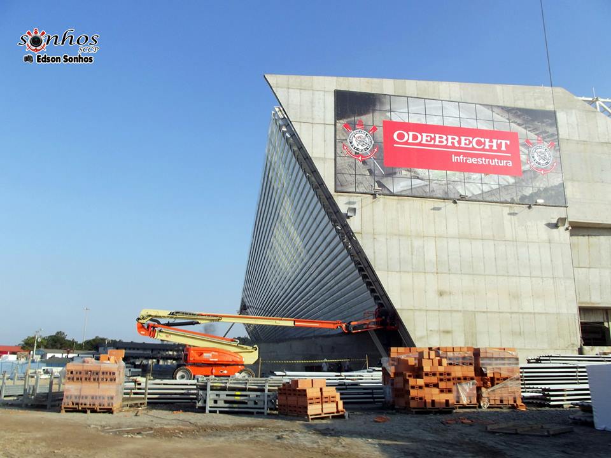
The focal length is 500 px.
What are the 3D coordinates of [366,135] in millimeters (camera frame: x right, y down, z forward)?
(3638, -5561, 29875)

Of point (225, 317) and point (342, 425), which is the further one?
point (225, 317)

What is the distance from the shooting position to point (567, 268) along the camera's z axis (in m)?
30.3

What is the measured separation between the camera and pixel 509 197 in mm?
30500

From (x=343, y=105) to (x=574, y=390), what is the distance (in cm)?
1905

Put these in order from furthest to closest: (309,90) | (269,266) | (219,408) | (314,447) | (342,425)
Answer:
(269,266), (309,90), (219,408), (342,425), (314,447)

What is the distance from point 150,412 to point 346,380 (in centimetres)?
834

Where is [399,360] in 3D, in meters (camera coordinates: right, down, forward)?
(3.50, 4.90, 18.81)

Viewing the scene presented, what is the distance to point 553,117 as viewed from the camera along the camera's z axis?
1280 inches

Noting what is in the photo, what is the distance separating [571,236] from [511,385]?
55.5 feet

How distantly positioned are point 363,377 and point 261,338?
43.9 metres

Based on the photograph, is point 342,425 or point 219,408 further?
point 219,408

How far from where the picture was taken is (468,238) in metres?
29.6

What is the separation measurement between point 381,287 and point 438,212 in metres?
5.63

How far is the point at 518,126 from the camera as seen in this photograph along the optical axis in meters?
31.8

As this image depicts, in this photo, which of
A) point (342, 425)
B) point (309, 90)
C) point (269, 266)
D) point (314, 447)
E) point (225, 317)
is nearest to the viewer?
point (314, 447)

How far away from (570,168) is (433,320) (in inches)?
532

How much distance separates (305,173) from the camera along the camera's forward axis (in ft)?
108

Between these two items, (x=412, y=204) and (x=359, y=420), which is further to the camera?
(x=412, y=204)

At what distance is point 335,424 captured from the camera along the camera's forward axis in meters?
14.7

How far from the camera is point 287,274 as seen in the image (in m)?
46.9

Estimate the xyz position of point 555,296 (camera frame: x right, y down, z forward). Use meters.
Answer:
(14.70, 3.94, 29.61)

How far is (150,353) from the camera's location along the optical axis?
49562 mm
